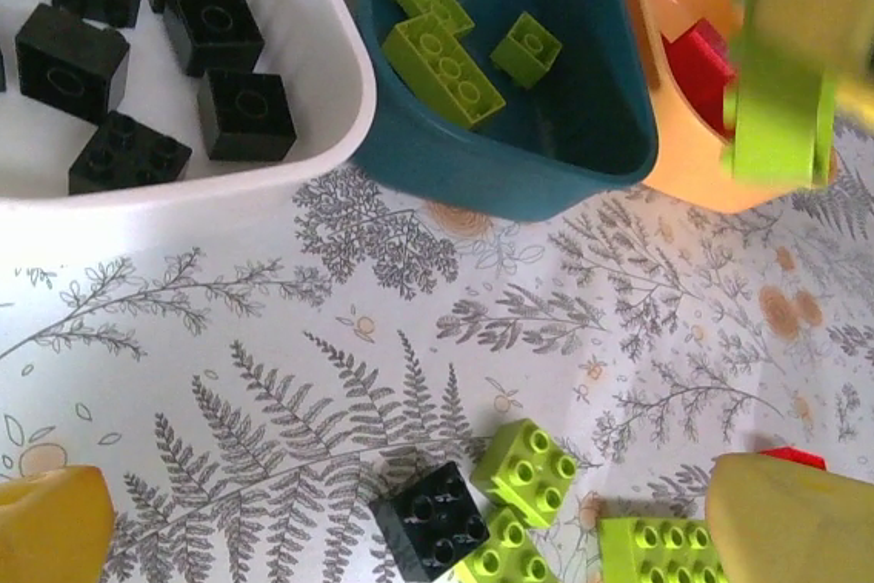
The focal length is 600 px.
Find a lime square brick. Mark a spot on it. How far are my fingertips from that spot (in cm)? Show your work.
Where the fingertips would meet: at (407, 490), depth ≈ 9.4 cm
Lime square brick: at (426, 56), depth ≈ 30.8 cm
Forward = object depth − fingertip depth = 30.8 − 9.4 = 21.4 cm
Right of the fingertips ≈ 1.4 cm
Down from the fingertips ≈ -14.5 cm
Straight-line distance = √(forward² + right² + down²) = √(21.4² + 1.4² + (-14.5)²) = 25.9 cm
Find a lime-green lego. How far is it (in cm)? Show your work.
Pixel: (522, 471)
Opposite edges: (489, 446), (564, 495)
Apparent size = √((564 − 489)² + (495 − 446)²) = 90 px
Real size ≈ 3.5 cm
Distance from the camera = focal length × real size / apparent size = 600 × 3.5 / 90 = 23.3 cm
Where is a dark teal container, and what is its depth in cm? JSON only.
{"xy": [570, 139], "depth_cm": 34.4}
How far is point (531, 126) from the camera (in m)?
0.355
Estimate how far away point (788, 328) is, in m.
0.408
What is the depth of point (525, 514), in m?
0.240
